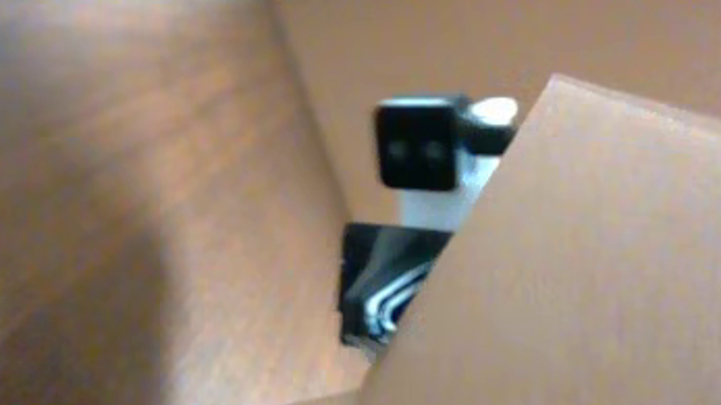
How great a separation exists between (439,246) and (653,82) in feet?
2.119

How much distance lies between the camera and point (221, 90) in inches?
21.79

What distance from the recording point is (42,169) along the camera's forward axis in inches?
11.02

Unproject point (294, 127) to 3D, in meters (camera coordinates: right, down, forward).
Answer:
(-0.076, -0.083, 0.758)

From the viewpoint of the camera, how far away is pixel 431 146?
31.9cm

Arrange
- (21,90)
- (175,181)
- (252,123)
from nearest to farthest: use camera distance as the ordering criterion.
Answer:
(21,90)
(175,181)
(252,123)

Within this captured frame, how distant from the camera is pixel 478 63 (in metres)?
0.855

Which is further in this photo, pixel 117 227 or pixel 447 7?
pixel 447 7

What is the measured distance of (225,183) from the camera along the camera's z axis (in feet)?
1.620

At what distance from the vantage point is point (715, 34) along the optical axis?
32.14 inches

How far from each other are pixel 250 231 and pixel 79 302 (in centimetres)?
23.9

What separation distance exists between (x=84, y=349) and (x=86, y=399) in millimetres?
21

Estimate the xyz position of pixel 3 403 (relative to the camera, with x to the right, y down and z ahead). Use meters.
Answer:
(-0.122, 0.068, 0.215)

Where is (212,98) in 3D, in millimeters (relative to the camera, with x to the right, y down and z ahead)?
(-116, -81, 523)

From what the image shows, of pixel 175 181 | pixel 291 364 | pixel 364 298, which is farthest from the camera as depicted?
pixel 291 364

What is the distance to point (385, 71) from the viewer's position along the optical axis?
869 mm

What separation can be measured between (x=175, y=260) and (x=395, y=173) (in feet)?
0.450

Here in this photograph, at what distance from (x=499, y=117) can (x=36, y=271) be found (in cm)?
21.2

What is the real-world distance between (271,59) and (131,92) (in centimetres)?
37.5

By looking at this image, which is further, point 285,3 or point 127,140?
point 285,3

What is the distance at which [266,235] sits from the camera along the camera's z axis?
1.794 ft

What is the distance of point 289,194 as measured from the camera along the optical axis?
650 mm

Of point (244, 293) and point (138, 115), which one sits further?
point (244, 293)
